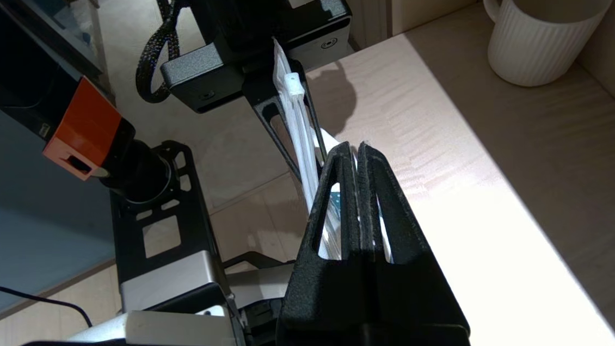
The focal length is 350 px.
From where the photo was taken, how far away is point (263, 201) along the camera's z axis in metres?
1.23

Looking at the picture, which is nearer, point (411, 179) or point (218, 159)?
point (411, 179)

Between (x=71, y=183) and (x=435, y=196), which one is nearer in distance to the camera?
(x=435, y=196)

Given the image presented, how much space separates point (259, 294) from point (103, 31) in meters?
1.82

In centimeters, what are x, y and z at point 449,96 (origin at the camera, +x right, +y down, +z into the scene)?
(16.6, -9.0, 39.7)

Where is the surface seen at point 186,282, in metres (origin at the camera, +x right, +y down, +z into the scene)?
(-0.173, 0.157, 0.516)

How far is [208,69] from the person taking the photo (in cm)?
21.6

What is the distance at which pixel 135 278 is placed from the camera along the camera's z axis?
20.99 inches

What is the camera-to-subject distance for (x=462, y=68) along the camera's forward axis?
0.41 metres

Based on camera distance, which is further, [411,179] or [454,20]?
[454,20]

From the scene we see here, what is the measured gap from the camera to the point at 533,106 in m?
0.37

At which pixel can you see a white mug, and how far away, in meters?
(546,24), 0.304 meters

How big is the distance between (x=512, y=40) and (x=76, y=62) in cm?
169.2

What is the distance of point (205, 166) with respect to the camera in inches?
54.11

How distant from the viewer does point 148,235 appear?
0.58 m

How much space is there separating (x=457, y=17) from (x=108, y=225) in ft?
3.62

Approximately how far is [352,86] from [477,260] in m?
0.24

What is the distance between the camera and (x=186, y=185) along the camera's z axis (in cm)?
60.6
